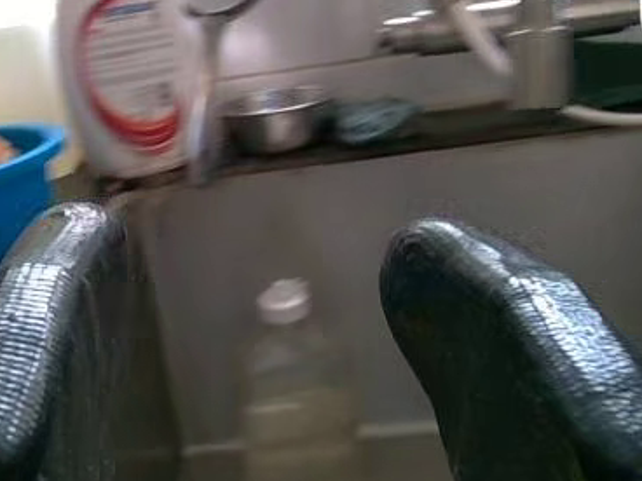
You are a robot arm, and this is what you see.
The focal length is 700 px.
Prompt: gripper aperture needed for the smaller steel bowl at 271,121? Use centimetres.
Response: about 7.0 cm

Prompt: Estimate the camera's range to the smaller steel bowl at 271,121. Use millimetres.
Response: about 468 mm

